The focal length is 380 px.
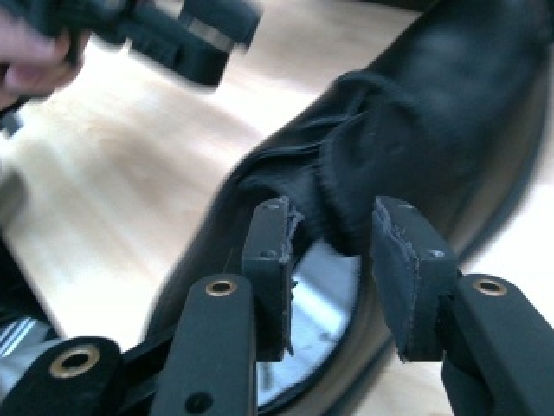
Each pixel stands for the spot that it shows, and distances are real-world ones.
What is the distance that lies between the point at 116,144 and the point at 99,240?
9.5 cm

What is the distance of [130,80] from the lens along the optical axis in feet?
1.286

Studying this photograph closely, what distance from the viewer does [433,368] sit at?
0.176 meters

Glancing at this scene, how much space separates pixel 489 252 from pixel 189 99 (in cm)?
26.9

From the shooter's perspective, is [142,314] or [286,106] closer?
[142,314]

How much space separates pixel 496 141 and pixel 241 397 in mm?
163

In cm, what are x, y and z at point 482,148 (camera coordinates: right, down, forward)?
(9.0, -2.6, 15.8)

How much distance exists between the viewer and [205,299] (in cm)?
7.1

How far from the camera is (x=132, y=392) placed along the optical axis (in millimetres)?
64

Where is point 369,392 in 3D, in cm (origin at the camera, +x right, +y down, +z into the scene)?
(4.7, 9.2, 18.5)

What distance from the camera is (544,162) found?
0.191 meters

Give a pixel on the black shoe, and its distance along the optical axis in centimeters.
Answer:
[419, 111], 14.3 centimeters

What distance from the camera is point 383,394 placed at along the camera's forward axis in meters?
0.181

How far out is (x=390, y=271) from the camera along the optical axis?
0.085 meters

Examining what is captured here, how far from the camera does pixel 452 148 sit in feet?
0.489

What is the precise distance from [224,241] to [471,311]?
9.7 cm

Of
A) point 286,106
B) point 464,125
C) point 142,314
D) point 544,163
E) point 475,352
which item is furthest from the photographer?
point 286,106

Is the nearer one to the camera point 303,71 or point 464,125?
point 464,125
